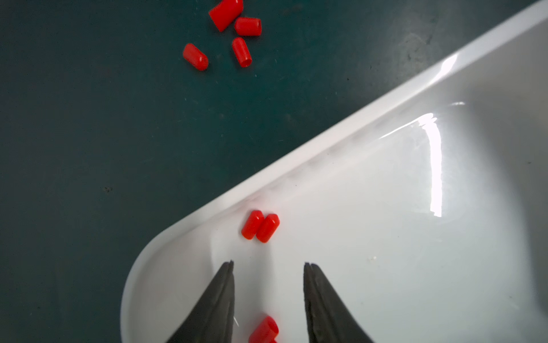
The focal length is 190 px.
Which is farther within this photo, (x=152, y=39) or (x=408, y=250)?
(x=152, y=39)

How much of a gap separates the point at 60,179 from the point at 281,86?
0.20 metres

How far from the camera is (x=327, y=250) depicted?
0.13 metres

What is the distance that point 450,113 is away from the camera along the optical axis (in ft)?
0.39

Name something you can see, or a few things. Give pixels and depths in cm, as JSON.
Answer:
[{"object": "storage box", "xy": [326, 139], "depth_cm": 6.8}]

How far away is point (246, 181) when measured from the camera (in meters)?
0.07

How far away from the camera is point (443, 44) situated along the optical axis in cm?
12.0

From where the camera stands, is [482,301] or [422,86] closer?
[422,86]

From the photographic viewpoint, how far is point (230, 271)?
3.48 inches

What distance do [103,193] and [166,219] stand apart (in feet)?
0.20

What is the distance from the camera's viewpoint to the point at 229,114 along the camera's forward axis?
0.14 meters

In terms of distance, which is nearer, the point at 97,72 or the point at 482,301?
the point at 482,301

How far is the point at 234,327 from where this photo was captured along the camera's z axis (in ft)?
0.47

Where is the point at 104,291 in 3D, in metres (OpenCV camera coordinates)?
(-0.142, 0.098, 0.162)

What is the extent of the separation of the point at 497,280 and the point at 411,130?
0.330 ft

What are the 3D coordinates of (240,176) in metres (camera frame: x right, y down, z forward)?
(-0.023, 0.006, 0.142)

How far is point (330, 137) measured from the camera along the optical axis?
68mm

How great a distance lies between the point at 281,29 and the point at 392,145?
10.5 cm
